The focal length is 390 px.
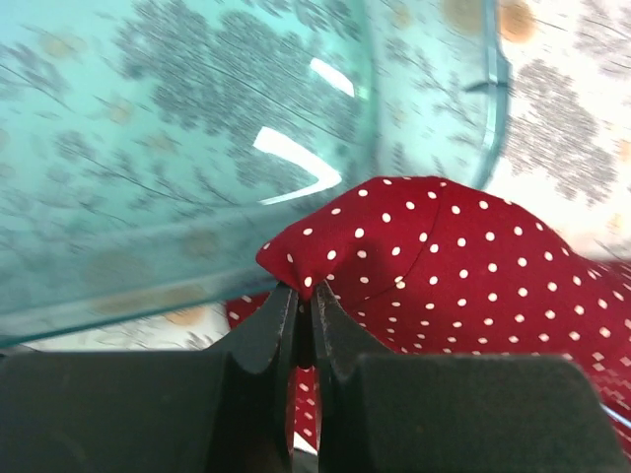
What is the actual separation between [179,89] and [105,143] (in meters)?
0.055

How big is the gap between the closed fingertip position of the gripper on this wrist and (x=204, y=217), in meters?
0.120

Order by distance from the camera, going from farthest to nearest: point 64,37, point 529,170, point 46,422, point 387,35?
point 529,170, point 387,35, point 64,37, point 46,422

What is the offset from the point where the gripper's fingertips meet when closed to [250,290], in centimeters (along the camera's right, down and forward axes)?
(-3.6, 1.5, 10.7)

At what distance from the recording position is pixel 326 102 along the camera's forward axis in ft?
0.836

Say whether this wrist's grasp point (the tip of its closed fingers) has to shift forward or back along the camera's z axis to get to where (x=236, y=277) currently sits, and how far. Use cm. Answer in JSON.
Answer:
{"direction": "forward", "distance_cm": 10.4}

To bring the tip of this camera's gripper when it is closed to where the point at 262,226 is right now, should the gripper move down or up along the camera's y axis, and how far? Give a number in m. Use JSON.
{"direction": "up", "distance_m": 0.027}

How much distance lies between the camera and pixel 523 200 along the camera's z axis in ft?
0.970

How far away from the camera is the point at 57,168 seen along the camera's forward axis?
22.4 centimetres

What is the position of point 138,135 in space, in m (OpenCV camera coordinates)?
(-0.102, -0.063, 0.232)

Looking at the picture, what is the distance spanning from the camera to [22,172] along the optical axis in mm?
221

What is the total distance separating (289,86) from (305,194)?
70mm

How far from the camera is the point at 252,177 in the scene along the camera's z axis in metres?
0.249

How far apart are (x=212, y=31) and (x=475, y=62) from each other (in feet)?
0.604

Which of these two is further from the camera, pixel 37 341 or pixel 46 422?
pixel 37 341

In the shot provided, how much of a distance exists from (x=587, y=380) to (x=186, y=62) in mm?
254

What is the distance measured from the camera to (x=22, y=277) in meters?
0.226

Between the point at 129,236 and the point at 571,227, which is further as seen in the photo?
the point at 571,227

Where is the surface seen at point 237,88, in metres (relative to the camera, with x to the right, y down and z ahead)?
(-0.044, -0.095, 0.242)

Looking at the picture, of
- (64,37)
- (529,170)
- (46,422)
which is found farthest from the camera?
(529,170)

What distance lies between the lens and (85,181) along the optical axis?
0.228 m

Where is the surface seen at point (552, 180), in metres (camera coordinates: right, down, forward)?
(0.192, -0.047, 0.300)

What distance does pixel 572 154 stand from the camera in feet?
0.990

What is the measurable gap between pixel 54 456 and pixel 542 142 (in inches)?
13.59

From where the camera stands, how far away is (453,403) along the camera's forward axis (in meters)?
0.031

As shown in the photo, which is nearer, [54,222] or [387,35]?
[54,222]

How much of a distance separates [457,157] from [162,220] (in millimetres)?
209
